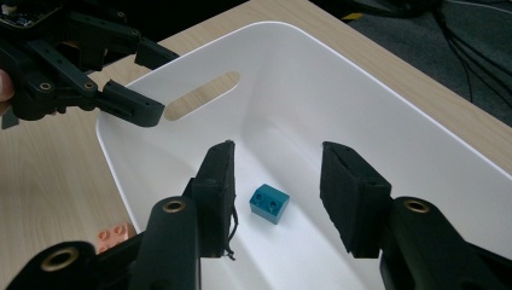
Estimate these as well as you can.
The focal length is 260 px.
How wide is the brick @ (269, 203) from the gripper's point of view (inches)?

Roughly 1.4 in.

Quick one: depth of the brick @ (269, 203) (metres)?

Roughly 0.261 m.

